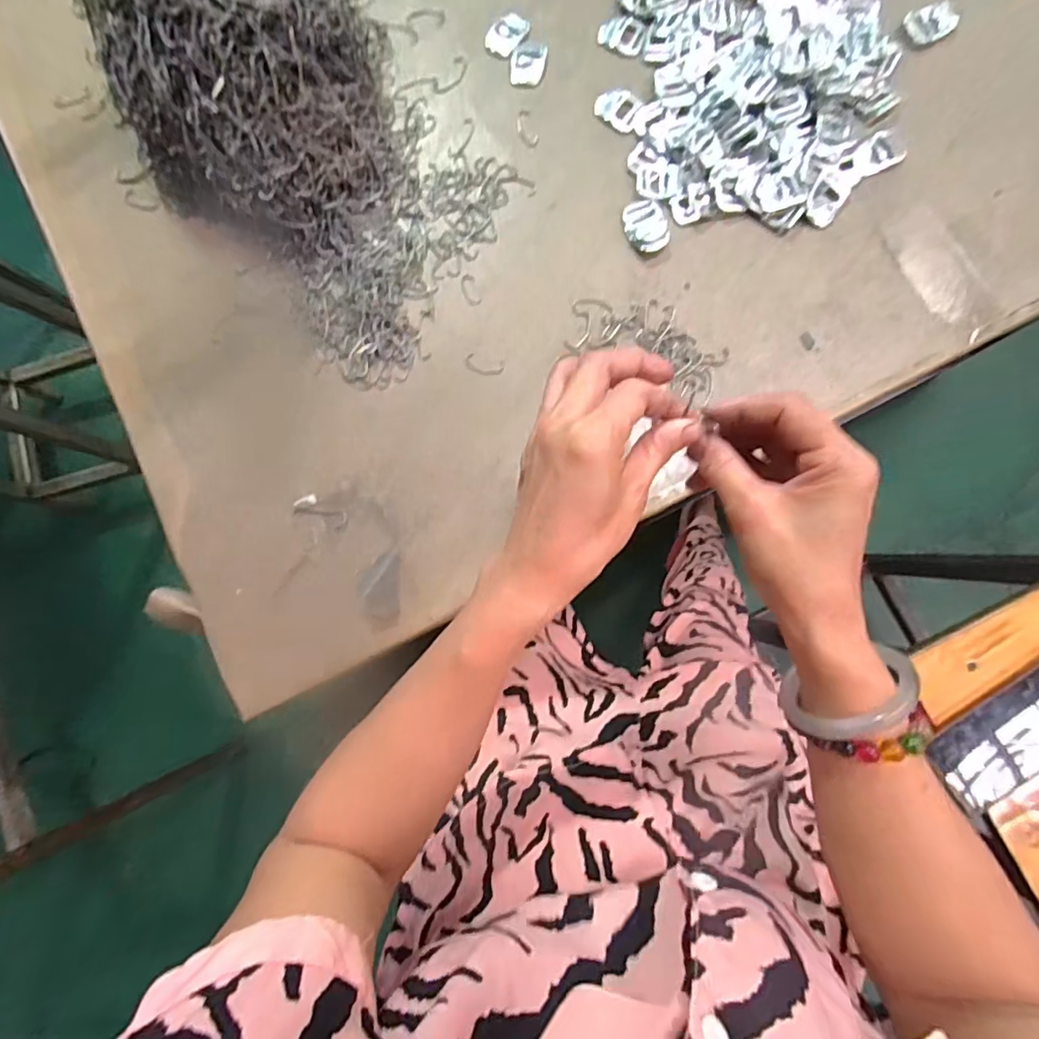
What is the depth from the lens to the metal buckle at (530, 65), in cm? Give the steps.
Edge pixels: (528, 42), (528, 87)
Physical span parallel to the image plane ≈ 3.9 cm
Span in the image = 87 - 42 = 45 px
Focal length ≈ 540 px
Depth = focal length × physical span / span in the image = 540 × 3.9 / 45 = 46.8 cm
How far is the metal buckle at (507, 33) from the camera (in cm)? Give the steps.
Edge pixels: (488, 52), (523, 18)
Physical span parallel to the image plane ≈ 4.3 cm
Span in the image = √((523 - 488)² + (52 - 18)²) = 49 px
Depth = focal length × physical span / span in the image = 540 × 4.3 / 49 = 47.4 cm
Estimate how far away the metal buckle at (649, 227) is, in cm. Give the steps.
Edge pixels: (646, 199), (646, 255)
Physical span parallel to the image plane ≈ 4.6 cm
Span in the image = 255 - 199 = 56 px
Depth = focal length × physical span / span in the image = 540 × 4.6 / 56 = 44.4 cm
